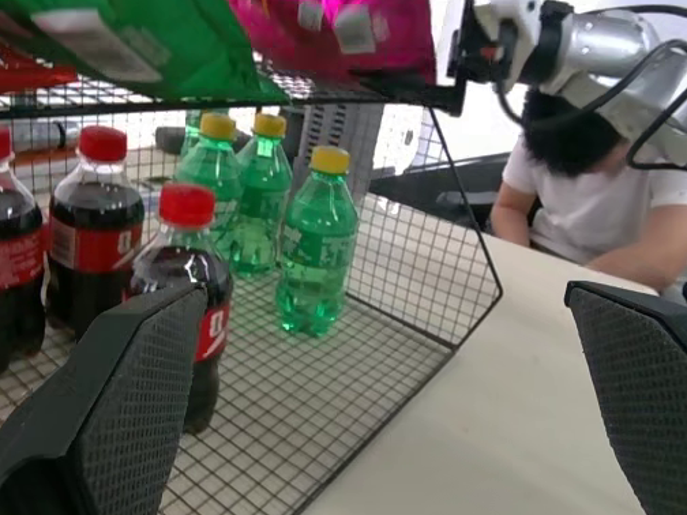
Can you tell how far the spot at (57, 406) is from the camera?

6.3 centimetres

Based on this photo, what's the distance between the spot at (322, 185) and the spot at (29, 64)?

26.7 centimetres

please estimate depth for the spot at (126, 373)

6.9 centimetres

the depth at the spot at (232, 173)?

43.9 centimetres

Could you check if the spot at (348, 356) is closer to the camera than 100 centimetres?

Yep

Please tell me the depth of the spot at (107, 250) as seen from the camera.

35.1 centimetres

